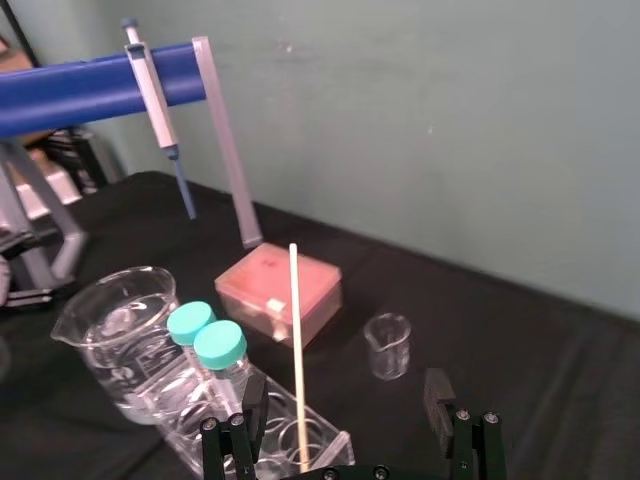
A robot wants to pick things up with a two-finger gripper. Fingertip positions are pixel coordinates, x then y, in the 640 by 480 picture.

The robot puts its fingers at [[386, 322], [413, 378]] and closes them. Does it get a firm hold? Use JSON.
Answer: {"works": true}

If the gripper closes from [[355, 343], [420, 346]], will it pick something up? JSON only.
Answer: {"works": true}

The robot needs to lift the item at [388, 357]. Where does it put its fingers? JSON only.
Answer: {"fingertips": [[355, 350], [420, 350]]}

